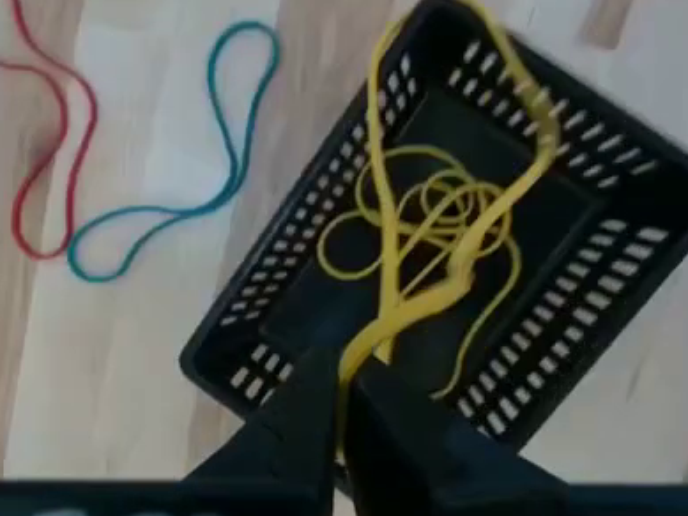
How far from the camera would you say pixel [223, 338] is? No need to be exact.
The scene depth at pixel [223, 338] is 213 mm.
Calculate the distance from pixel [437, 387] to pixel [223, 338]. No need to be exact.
From pixel [437, 387] to pixel [223, 338] it is 93 mm.
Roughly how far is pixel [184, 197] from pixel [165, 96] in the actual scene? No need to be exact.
The real-world distance between pixel [184, 197] and pixel [165, 96] is approximately 44 mm.
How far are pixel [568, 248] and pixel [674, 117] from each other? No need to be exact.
Pixel [568, 248] and pixel [674, 117] sit about 63 mm from each other.
